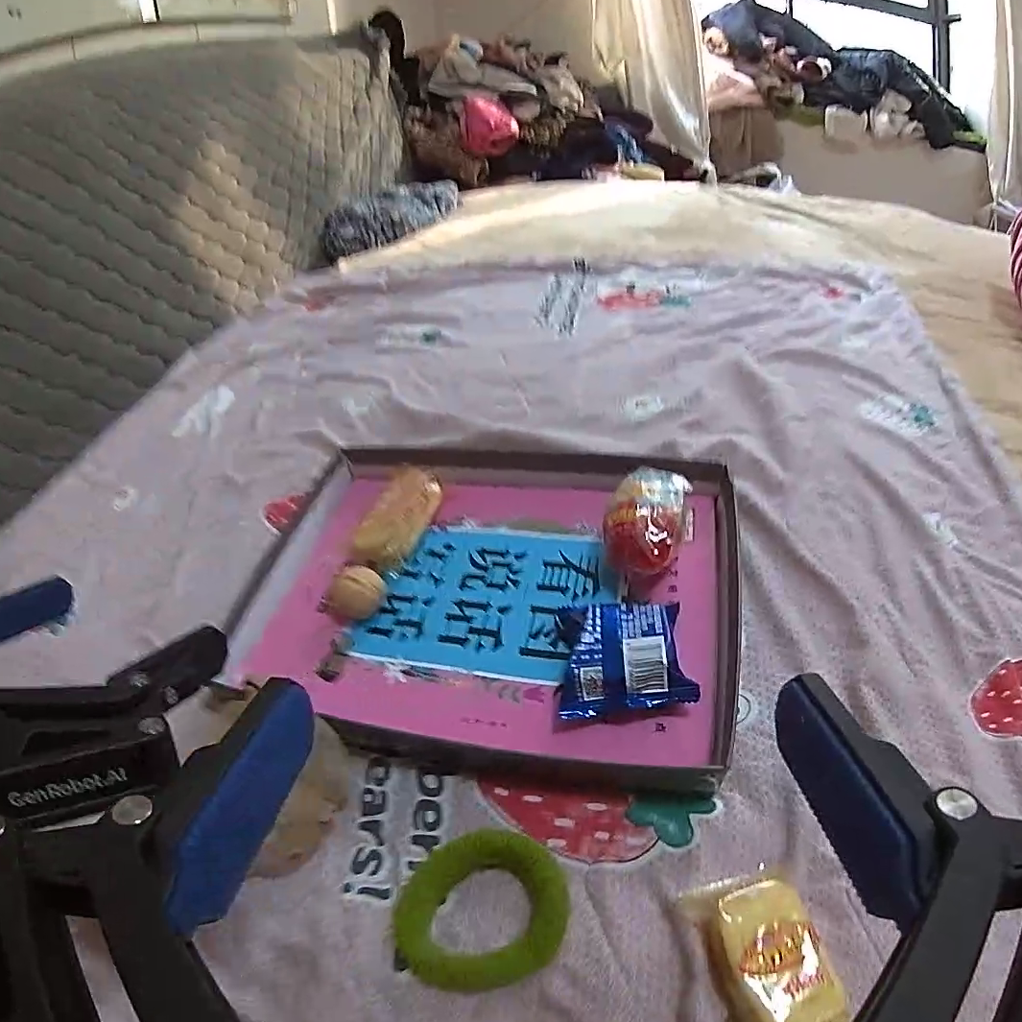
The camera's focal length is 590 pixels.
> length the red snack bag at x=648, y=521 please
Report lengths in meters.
close to 0.073 meters
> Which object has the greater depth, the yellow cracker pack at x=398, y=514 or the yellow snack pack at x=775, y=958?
The farther one is the yellow cracker pack.
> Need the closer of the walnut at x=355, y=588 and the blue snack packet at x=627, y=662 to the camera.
Looks like the blue snack packet.
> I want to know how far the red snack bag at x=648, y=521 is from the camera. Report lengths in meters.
That's 0.340 meters.
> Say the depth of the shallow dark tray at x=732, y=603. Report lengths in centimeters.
Approximately 31.9 centimeters.
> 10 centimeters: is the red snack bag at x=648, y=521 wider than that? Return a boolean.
False
